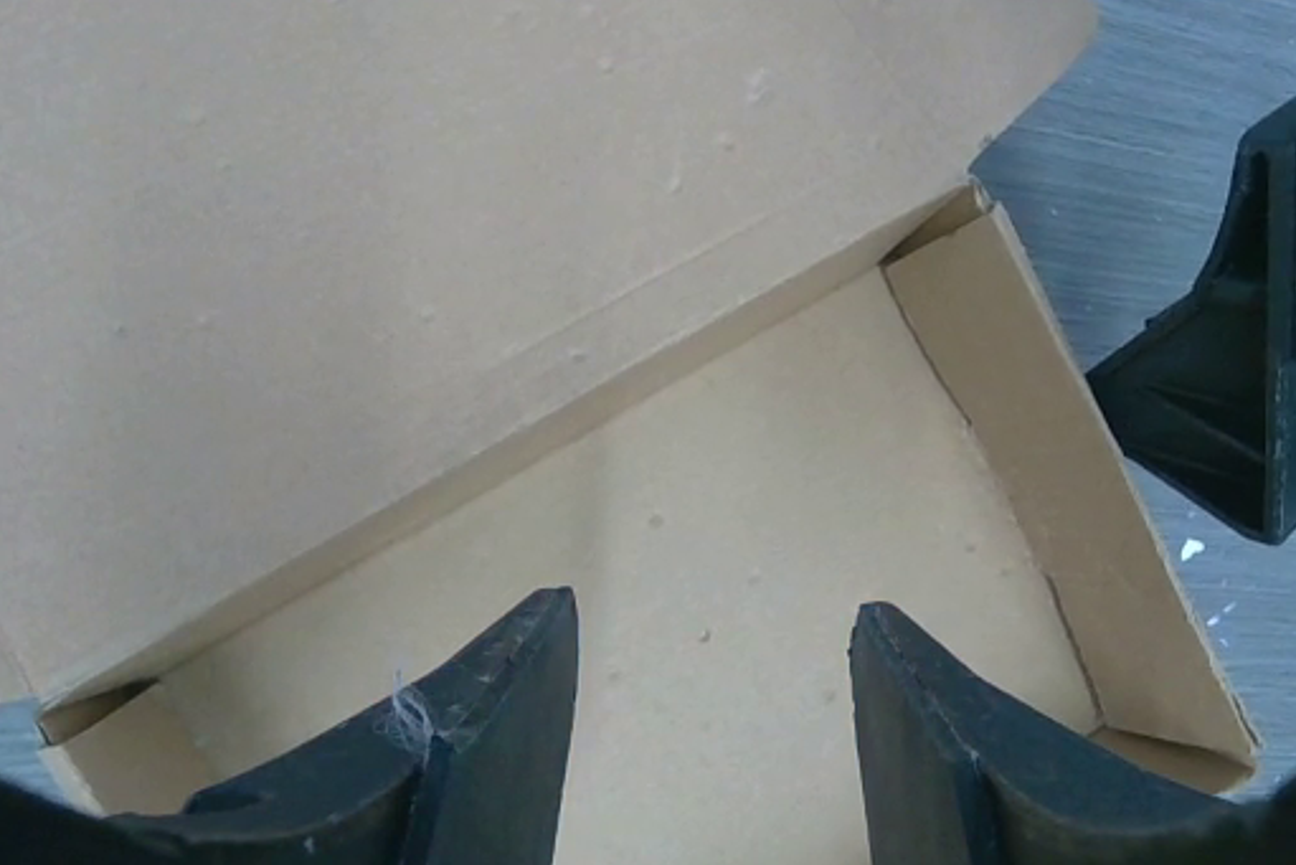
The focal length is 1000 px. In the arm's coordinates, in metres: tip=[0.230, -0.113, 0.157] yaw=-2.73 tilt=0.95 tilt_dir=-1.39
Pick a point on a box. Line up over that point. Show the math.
Box: pixel (404, 254)
Going straight down, the gripper lands at: (549, 565)
Gap right in the picture ≈ -0.043 m
Gap up in the picture ≈ 0.073 m
Picture right, in the arm's axes = (cos(yaw), sin(yaw)) = (cos(-2.73), sin(-2.73)) = (-0.916, -0.400)
Picture up, in the arm's axes = (-sin(yaw), cos(yaw)) = (0.400, -0.916)
Move = gap right × picture right + gap up × picture up = -0.043 × (-0.916, -0.400) + 0.073 × (0.400, -0.916) = (0.069, -0.050) m
Goal = tip + move = (0.230, -0.113) + (0.069, -0.050) = (0.299, -0.163) m
Length of the move = √(0.069² + (-0.050)²) = 0.085 m
Lined up already (within 0.02 m)? 0.085 ≥ 0.02, so no
